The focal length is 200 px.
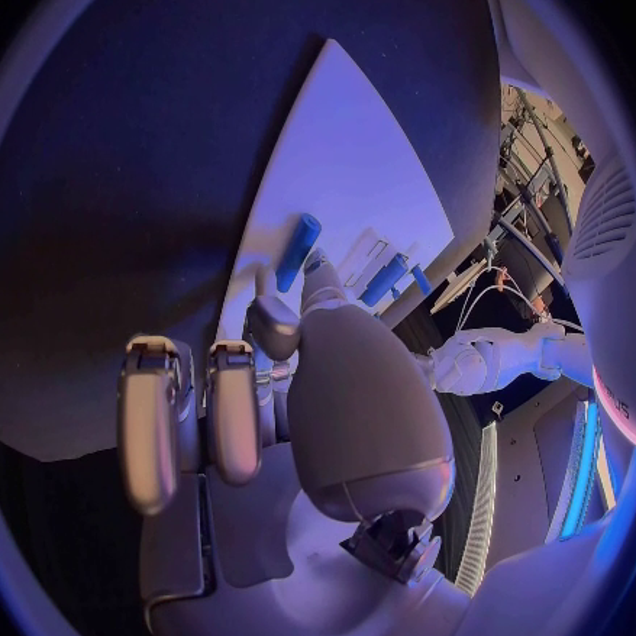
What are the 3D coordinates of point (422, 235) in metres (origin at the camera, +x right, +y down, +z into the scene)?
(0.143, -0.090, 0.238)

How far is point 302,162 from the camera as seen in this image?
0.10 meters

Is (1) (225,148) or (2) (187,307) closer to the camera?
(1) (225,148)

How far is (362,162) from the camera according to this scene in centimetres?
11.3

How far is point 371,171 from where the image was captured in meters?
0.12

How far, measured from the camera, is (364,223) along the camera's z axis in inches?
6.32

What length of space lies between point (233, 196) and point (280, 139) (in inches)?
1.34

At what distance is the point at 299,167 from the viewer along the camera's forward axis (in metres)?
0.10

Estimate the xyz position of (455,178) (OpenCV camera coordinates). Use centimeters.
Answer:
(16.7, -13.4, 18.1)

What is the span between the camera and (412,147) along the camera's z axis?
0.12 meters

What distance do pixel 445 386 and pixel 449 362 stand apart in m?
0.04

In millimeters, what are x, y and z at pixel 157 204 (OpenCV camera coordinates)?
(-77, -45, 69)

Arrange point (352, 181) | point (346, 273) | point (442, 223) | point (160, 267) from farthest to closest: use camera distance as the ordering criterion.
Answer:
point (442, 223)
point (346, 273)
point (352, 181)
point (160, 267)

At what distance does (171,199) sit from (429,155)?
0.19 metres

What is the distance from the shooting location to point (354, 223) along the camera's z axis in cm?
15.4

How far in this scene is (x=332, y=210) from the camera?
0.434 ft

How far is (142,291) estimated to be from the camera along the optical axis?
95mm

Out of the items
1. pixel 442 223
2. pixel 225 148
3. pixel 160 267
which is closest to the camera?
pixel 225 148

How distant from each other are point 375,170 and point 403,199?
0.06 metres

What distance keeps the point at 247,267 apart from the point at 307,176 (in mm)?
64

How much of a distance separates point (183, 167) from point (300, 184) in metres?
0.06

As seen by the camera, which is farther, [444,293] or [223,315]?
[444,293]

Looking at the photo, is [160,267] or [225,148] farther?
[160,267]
